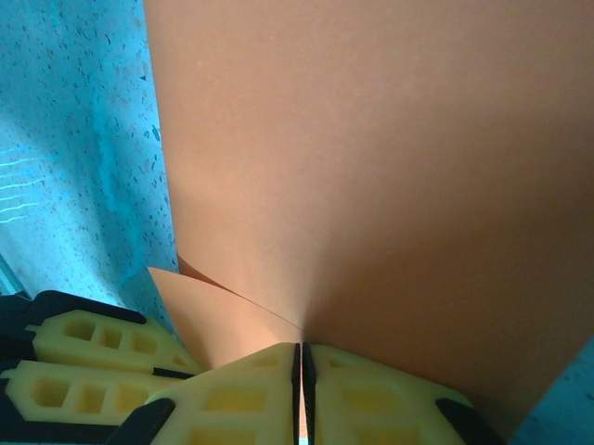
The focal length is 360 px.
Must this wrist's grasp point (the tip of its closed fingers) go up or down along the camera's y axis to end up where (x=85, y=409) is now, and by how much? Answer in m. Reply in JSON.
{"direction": "down", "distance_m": 0.021}

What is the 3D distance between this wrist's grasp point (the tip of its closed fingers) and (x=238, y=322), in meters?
0.026

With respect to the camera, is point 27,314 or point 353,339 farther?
point 27,314

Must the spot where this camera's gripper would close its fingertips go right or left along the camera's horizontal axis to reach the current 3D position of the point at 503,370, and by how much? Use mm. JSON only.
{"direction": "right", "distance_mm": 32}

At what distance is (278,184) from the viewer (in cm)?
7.8

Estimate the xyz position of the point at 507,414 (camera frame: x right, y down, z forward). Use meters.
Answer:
(0.036, 0.032, 0.061)

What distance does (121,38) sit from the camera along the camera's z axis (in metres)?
0.108

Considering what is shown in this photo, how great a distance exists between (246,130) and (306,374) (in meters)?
0.056

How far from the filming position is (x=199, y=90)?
0.087 metres

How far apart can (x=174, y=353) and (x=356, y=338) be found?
89mm

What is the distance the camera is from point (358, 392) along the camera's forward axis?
0.069 meters

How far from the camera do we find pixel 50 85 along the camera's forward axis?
0.524ft

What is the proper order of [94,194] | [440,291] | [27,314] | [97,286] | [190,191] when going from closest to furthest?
[440,291] → [190,191] → [27,314] → [94,194] → [97,286]

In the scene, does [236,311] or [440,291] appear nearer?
[440,291]

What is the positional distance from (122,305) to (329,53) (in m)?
0.176

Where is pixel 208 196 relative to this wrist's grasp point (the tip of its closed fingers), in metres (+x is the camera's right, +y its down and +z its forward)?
(-0.026, -0.043, 0.005)

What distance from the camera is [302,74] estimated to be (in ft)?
0.213

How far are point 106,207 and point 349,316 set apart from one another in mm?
130

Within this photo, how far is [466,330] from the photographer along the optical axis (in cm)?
6.0

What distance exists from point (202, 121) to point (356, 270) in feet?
0.171

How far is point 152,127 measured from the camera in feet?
0.366

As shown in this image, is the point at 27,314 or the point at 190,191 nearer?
the point at 190,191

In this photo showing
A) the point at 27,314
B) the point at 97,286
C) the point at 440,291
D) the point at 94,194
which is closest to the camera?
the point at 440,291

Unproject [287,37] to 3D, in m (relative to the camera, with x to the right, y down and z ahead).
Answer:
(-0.002, -0.034, 0.065)

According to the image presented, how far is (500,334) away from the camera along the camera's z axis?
0.186ft

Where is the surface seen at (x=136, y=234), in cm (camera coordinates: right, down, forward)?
(-6.5, 0.3, 14.6)
